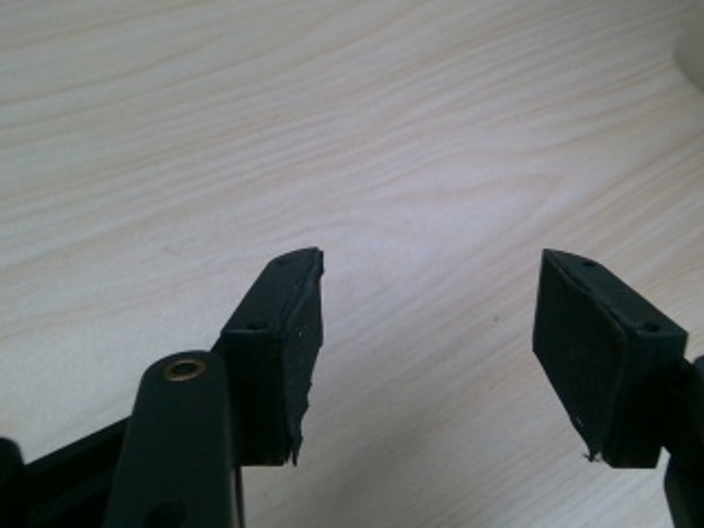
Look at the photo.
<question>Give me the range from the camera to the surface at (x=498, y=185).</question>
<answer>182 millimetres</answer>
<question>If I'm looking through this camera, how far away is the surface at (x=141, y=350)?</question>
<answer>150 millimetres</answer>
<question>I'd like to know the distance between the surface at (x=546, y=71) and the surface at (x=141, y=350).</question>
<answer>205 millimetres</answer>
<question>How far away does the surface at (x=104, y=115) sit from the point where this was shot?</question>
<answer>198 millimetres</answer>
<question>Which is closer to the camera if you compare the surface at (x=546, y=71) and the surface at (x=397, y=412)?</question>
<answer>the surface at (x=397, y=412)</answer>
<question>How far into the scene is the surface at (x=12, y=359), counting from the camera?</question>
<answer>148 millimetres</answer>
<question>Let me know whether the surface at (x=75, y=273) is farther from the camera than 400 millimetres. Reply YES or NO.</question>
<answer>NO</answer>
<question>Kindly provide the distance between the surface at (x=75, y=273) and the surface at (x=498, y=185).</question>
<answer>153 millimetres</answer>
